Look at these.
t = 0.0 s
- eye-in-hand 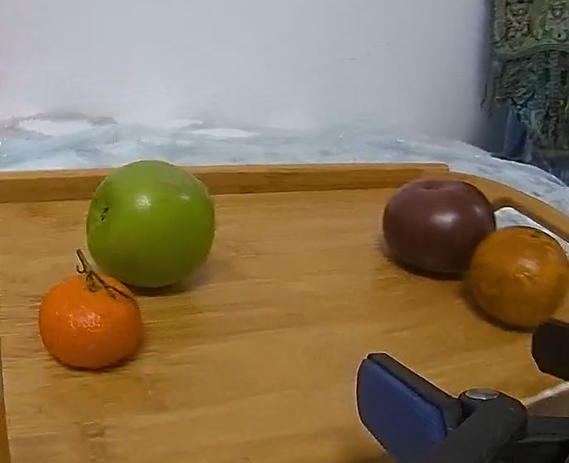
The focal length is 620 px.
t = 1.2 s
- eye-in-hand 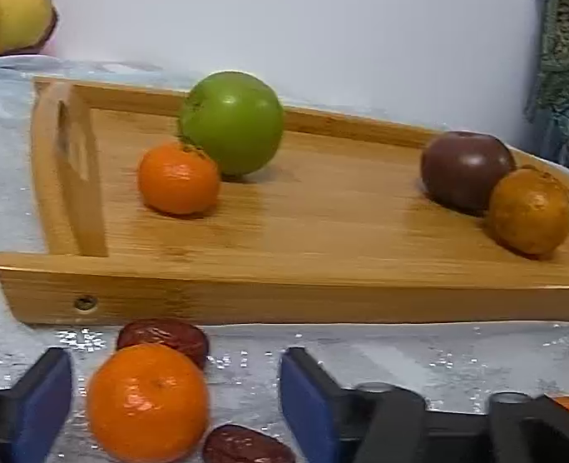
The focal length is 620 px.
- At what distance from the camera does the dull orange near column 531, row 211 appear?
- The depth is 0.340 m.
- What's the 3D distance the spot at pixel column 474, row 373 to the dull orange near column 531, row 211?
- Just about 0.126 m.
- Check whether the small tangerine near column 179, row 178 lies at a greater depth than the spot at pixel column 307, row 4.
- No.
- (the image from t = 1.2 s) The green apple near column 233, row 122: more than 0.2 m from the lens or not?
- Yes.
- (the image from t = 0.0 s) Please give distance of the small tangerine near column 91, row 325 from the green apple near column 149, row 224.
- Straight line: 0.059 m.
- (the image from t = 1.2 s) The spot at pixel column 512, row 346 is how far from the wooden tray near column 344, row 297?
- It's about 0.098 m.
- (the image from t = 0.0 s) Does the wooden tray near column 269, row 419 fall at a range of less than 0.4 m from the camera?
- Yes.
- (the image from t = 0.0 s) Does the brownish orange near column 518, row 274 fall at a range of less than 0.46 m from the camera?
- Yes.
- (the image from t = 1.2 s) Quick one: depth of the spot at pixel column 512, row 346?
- The camera is 0.278 m from the spot at pixel column 512, row 346.
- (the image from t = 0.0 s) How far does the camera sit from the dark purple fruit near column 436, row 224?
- It's about 0.330 m away.
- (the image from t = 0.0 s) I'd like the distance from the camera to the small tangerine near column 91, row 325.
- The camera is 0.221 m from the small tangerine near column 91, row 325.
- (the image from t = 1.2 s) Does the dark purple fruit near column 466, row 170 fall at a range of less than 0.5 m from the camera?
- Yes.
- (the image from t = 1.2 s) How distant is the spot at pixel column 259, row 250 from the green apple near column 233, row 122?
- They're about 0.078 m apart.
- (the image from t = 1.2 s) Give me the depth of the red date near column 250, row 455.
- Close to 0.171 m.
